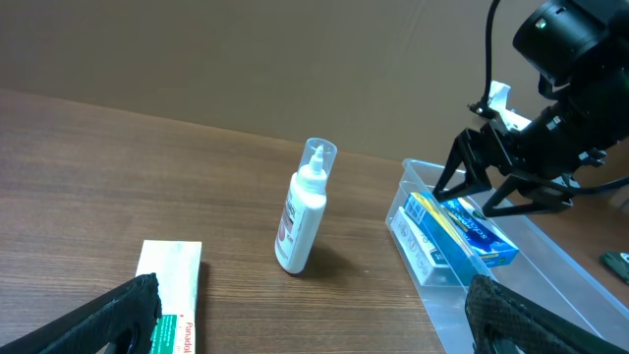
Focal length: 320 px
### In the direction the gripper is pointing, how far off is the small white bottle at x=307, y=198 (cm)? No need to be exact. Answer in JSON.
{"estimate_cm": 18}

